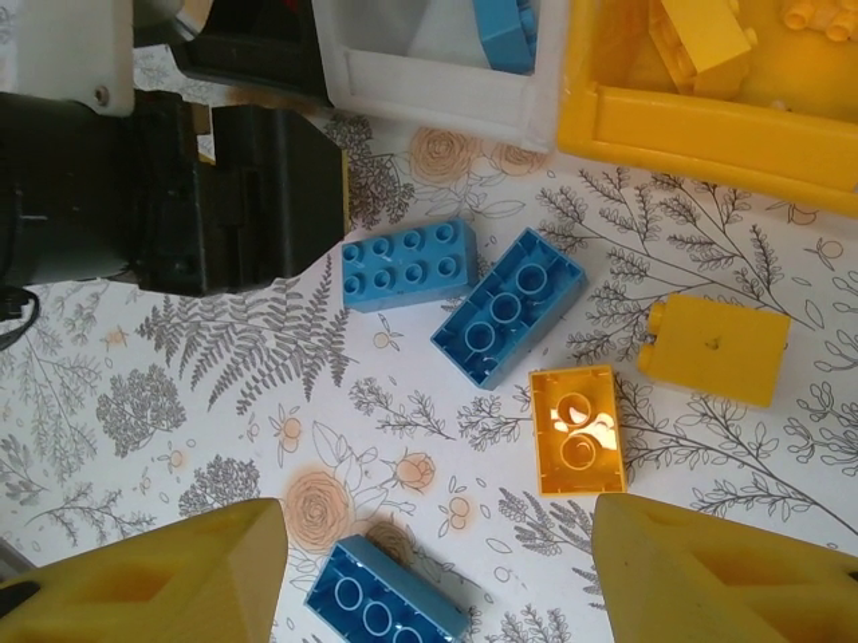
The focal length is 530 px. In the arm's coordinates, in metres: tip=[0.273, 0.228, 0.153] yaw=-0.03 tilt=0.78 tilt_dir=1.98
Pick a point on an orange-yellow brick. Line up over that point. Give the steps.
Orange-yellow brick: pixel (577, 429)
Going straight down, the gripper lands at: (555, 484)
Error right in the picture ≈ 0.008 m
Error up in the picture ≈ 0.020 m
Picture right, in the arm's axes = (cos(yaw), sin(yaw)) = (cos(-0.03), sin(-0.03)) = (1.000, -0.030)
Picture up, in the arm's axes = (-sin(yaw), cos(yaw)) = (0.030, 1.000)
Move = error right × picture right + error up × picture up = 0.008 × (1.000, -0.030) + 0.020 × (0.030, 1.000) = (0.009, 0.020) m
Target = tip + move = (0.273, 0.228) + (0.009, 0.020) = (0.282, 0.248) m
Distance to move = √(0.009² + 0.020²) = 0.022 m
Lined up before moving (within 0.02 m)? 0.022 ≥ 0.02, so no
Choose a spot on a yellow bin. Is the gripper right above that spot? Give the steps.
Yellow bin: pixel (711, 127)
Going straight down, the gripper lands at: (555, 484)
Error right in the picture ≈ 0.067 m
Error up in the picture ≈ 0.121 m
Picture right, in the arm's axes = (cos(yaw), sin(yaw)) = (cos(-0.03), sin(-0.03)) = (1.000, -0.030)
Picture up, in the arm's axes = (-sin(yaw), cos(yaw)) = (0.030, 1.000)
Move = error right × picture right + error up × picture up = 0.067 × (1.000, -0.030) + 0.121 × (0.030, 1.000) = (0.071, 0.119) m
Target = tip + move = (0.273, 0.228) + (0.071, 0.119) = (0.344, 0.347) m
Distance to move = √(0.071² + 0.119²) = 0.139 m
Lined up (within 0.02 m)? 0.139 ≥ 0.02, so no
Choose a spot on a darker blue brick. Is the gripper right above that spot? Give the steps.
Darker blue brick: pixel (510, 306)
Going straight down, the gripper lands at: (555, 484)
Error right in the picture ≈ -0.015 m
Error up in the picture ≈ 0.074 m
Picture right, in the arm's axes = (cos(yaw), sin(yaw)) = (cos(-0.03), sin(-0.03)) = (1.000, -0.030)
Picture up, in the arm's axes = (-sin(yaw), cos(yaw)) = (0.030, 1.000)
Move = error right × picture right + error up × picture up = -0.015 × (1.000, -0.030) + 0.074 × (0.030, 1.000) = (-0.013, 0.074) m
Target = tip + move = (0.273, 0.228) + (-0.013, 0.074) = (0.260, 0.302) m
Distance to move = √((-0.013)² + 0.074²) = 0.075 m
Lined up (within 0.02 m)? 0.075 ≥ 0.02, so no
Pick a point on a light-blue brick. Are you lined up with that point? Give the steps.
Light-blue brick: pixel (409, 263)
Going straight down, the gripper lands at: (555, 484)
Error right in the picture ≈ -0.059 m
Error up in the picture ≈ 0.097 m
Picture right, in the arm's axes = (cos(yaw), sin(yaw)) = (cos(-0.03), sin(-0.03)) = (1.000, -0.030)
Picture up, in the arm's axes = (-sin(yaw), cos(yaw)) = (0.030, 1.000)
Move = error right × picture right + error up × picture up = -0.059 × (1.000, -0.030) + 0.097 × (0.030, 1.000) = (-0.056, 0.099) m
Target = tip + move = (0.273, 0.228) + (-0.056, 0.099) = (0.217, 0.327) m
Distance to move = √((-0.056)² + 0.099²) = 0.114 m
Lined up (within 0.02 m)? 0.114 ≥ 0.02, so no
